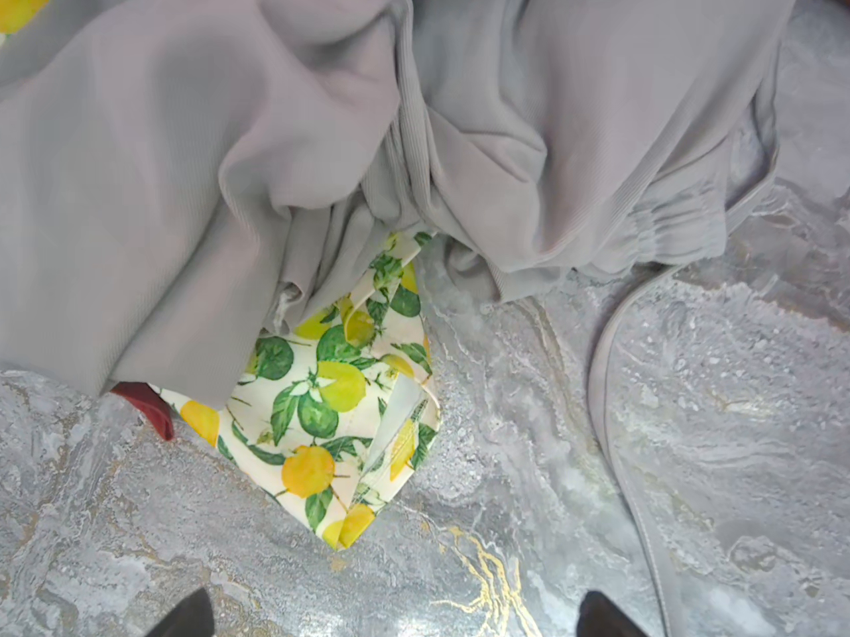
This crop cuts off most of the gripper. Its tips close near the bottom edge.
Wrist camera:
Q1. What depth does the camera see the cloth @ 313,413 at?
[A] 0.378m
[B] 0.213m
A1. [B]

Q2. hmm, the cloth @ 313,413... left of my hand or right?
[A] right
[B] left
A2. [B]

